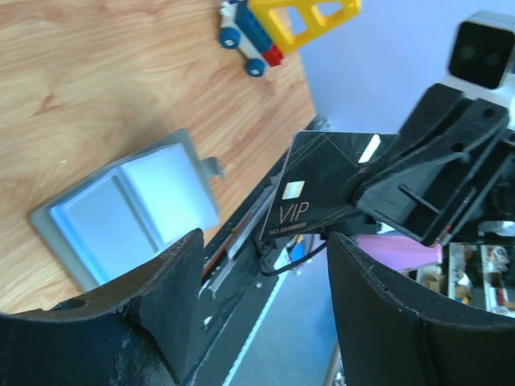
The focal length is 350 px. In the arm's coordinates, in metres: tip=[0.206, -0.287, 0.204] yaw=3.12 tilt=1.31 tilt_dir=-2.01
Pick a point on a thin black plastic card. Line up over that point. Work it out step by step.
Thin black plastic card: pixel (315, 190)
Going straight down, the gripper lands at: (38, 244)
Gap right in the picture: about 0.019 m
Gap up in the picture: about 0.023 m
Picture right, in the arm's axes = (cos(yaw), sin(yaw)) = (cos(3.12), sin(3.12)) = (-1.000, 0.022)
Picture up, in the arm's axes = (-sin(yaw), cos(yaw)) = (-0.022, -1.000)
Move = gap right * picture right + gap up * picture up = 0.019 * (-1.000, 0.022) + 0.023 * (-0.022, -1.000) = (-0.020, -0.023) m
Goal = tip + move = (0.206, -0.287) + (-0.020, -0.023) = (0.186, -0.310) m
Length of the move = sqrt((-0.020)^2 + (-0.023)^2) = 0.030 m
Lined up before the move (within 0.02 m)? 0.030 >= 0.02, so no
